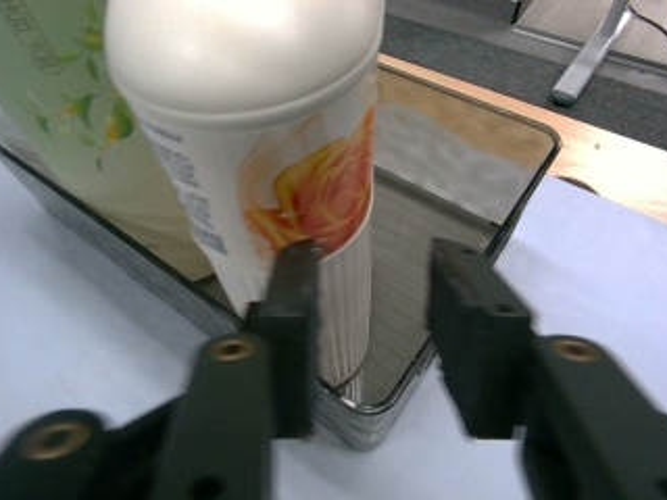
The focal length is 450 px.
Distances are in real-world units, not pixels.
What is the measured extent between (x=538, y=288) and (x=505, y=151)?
0.249ft

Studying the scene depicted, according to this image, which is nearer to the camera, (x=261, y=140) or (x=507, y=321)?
(x=507, y=321)

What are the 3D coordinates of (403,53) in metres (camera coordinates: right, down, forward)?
(0.222, -0.626, 1.435)

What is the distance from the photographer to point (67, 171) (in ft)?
0.58

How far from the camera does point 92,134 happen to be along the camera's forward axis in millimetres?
159

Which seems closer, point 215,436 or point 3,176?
point 215,436

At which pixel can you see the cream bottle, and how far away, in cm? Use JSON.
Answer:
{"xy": [249, 136], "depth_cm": 9.3}

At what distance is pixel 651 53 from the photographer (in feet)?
4.39

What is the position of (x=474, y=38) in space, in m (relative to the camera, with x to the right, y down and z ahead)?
(0.453, -0.681, 1.448)

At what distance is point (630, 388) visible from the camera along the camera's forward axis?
60 mm

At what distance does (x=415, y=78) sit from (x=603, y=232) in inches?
5.52

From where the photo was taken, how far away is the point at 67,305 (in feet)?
0.83

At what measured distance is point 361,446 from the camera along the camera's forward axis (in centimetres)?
19.5

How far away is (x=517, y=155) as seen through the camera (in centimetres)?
22.3

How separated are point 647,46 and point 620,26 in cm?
10.5

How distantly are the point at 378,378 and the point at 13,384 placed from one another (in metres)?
0.18

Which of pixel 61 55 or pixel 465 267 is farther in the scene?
pixel 61 55

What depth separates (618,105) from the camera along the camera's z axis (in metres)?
1.23
